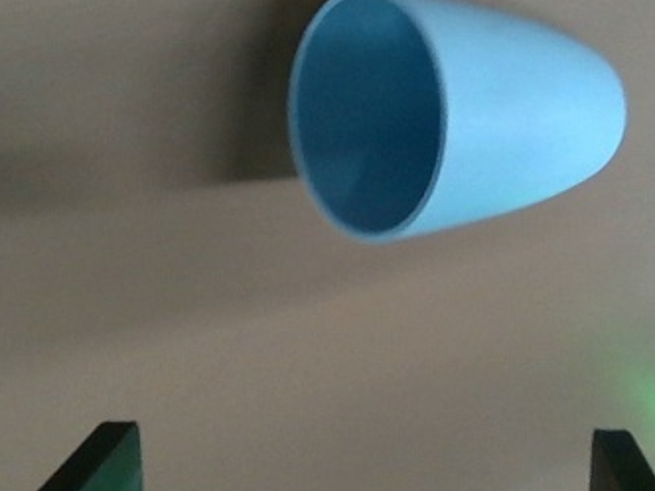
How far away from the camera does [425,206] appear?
0.217 m

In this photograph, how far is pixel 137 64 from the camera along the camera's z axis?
0.230 metres

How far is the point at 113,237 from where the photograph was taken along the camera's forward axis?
0.265 metres

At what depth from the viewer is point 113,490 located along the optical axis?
14.9cm

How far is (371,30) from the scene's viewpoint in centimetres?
25.1

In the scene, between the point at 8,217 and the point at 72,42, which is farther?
the point at 8,217

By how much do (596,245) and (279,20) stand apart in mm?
243

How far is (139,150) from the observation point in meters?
0.249

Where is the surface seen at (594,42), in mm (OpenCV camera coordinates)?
(114, -87, 312)

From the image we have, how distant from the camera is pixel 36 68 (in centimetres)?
21.9

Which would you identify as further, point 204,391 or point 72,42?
point 204,391

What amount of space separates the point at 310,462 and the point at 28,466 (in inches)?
5.50

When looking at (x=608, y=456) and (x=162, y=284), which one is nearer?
(x=608, y=456)

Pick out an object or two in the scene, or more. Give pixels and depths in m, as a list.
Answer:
- cup (466, 107): 0.209 m

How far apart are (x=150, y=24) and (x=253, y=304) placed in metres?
0.127

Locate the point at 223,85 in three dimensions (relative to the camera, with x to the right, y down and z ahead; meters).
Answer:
(-0.033, -0.052, 0.248)

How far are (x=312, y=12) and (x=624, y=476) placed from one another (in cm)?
17.2

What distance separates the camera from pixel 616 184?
0.383 meters
